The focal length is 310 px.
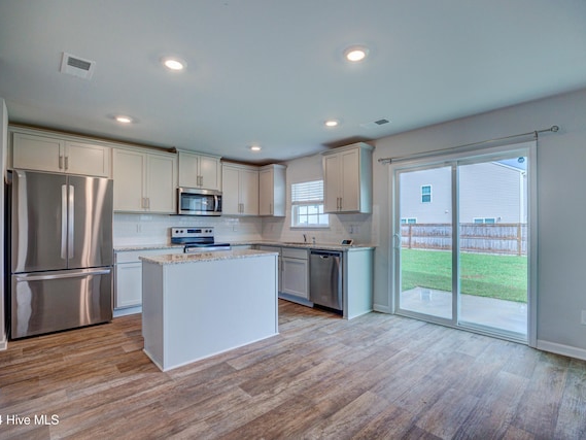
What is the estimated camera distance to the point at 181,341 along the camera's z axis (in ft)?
8.84

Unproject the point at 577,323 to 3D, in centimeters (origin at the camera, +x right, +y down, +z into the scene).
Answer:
(256, 93, 278)

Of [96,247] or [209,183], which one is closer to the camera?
[96,247]

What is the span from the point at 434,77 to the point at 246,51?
5.00ft

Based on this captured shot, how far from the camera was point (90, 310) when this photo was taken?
12.1ft

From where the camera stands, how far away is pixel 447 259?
3704 mm

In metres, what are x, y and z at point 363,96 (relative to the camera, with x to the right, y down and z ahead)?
(0.66, -1.16, 2.92)

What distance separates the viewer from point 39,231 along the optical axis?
336 cm

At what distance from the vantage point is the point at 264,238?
630 centimetres

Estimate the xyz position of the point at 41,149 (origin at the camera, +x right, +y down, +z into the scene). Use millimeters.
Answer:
(-2990, -833, 3718)

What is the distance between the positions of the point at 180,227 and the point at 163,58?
3353 mm

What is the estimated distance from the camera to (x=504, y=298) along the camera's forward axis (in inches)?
133

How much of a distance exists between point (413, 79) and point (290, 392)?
2.64 m

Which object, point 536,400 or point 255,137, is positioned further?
point 255,137

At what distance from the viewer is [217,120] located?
358 centimetres

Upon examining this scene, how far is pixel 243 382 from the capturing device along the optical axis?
240cm

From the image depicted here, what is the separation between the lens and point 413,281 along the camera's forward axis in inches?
161

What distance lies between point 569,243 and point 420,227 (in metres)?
1.43

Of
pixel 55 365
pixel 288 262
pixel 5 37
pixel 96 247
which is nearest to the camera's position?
pixel 5 37

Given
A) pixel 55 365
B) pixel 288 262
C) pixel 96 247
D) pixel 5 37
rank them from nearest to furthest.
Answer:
pixel 5 37, pixel 55 365, pixel 96 247, pixel 288 262

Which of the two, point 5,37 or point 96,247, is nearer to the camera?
point 5,37

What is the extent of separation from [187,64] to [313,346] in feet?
8.94

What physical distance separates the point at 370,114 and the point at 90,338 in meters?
3.86
